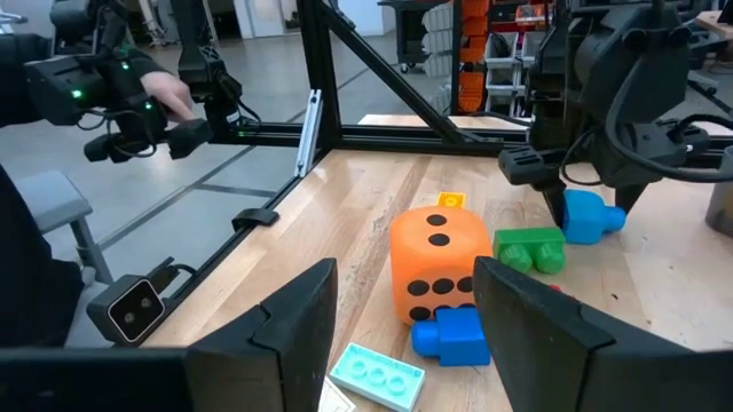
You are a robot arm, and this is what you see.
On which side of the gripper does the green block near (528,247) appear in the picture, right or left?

Right

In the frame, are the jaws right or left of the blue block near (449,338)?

Left

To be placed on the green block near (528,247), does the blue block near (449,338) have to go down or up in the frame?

Up

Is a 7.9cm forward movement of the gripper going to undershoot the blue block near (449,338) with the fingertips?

Yes

